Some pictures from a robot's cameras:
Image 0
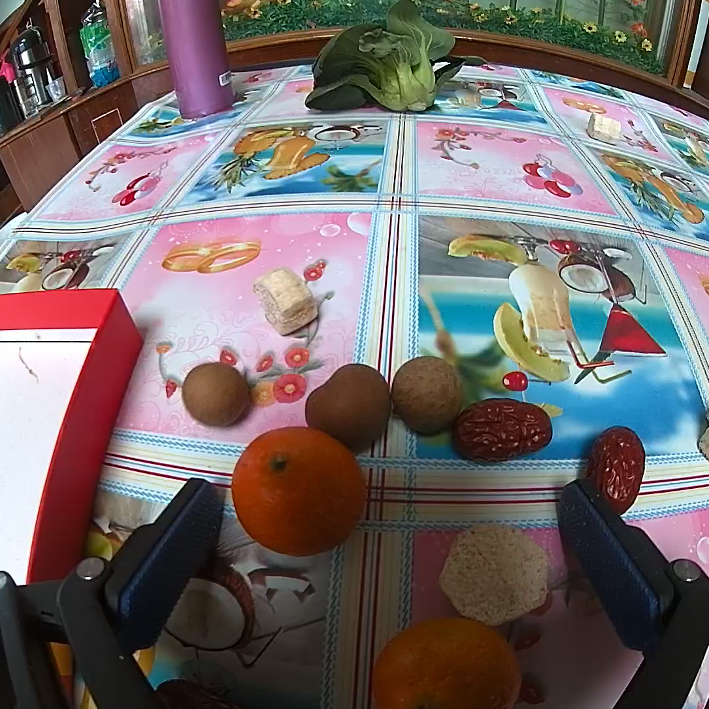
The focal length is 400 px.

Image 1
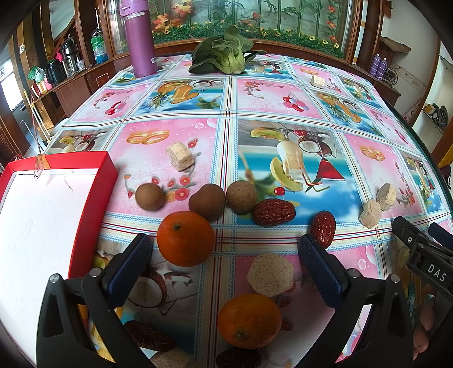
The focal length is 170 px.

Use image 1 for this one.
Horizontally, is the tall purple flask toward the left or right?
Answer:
left
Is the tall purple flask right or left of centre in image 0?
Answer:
left
